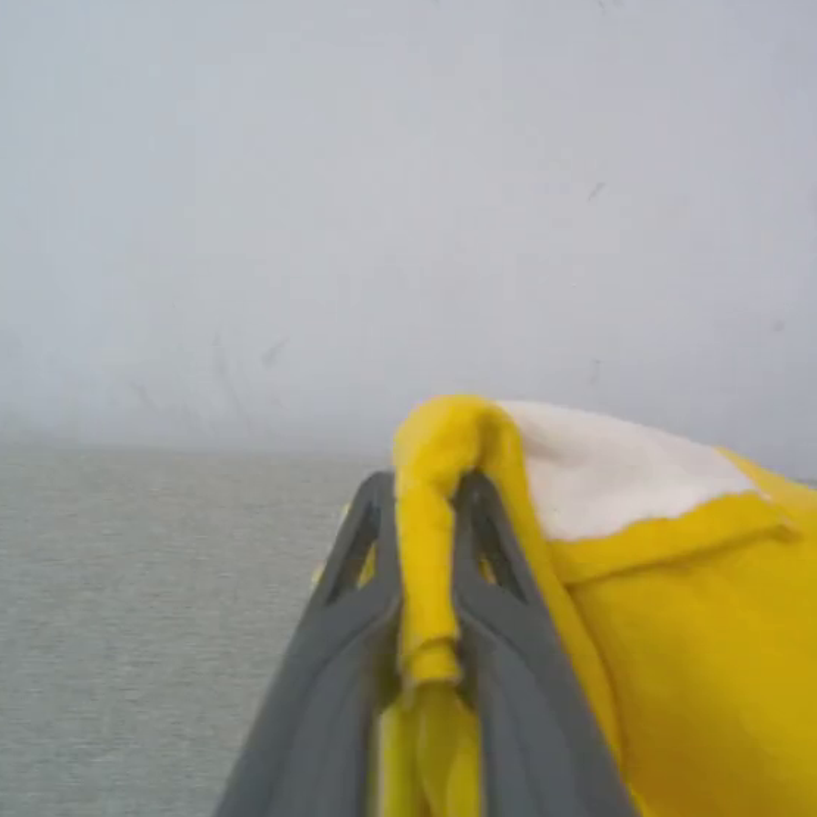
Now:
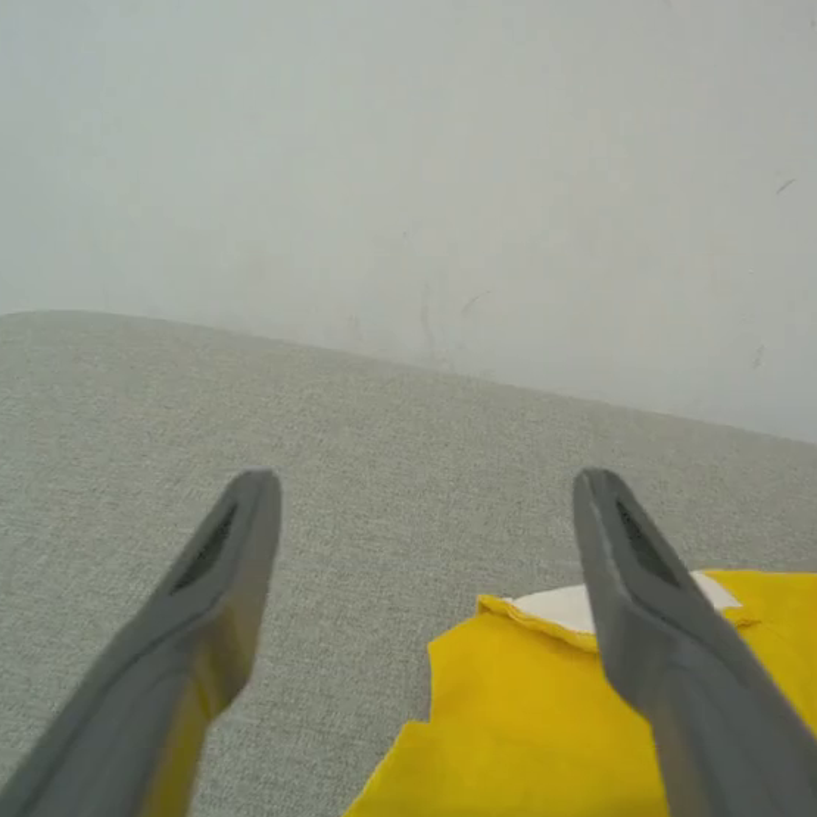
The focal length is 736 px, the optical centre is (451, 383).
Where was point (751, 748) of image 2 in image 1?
on the gripper
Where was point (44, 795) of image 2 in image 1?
on the gripper
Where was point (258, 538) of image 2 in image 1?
moved
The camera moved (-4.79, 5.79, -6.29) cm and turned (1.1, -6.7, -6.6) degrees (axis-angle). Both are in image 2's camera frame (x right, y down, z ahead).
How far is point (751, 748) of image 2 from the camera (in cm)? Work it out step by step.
Same point in image 1: it moves with the camera, so can't triangulate
Depth by eye: about 6.2 cm
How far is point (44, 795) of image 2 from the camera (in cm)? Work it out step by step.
Same point in image 1: it moves with the camera, so can't triangulate
Depth by eye: about 5.8 cm
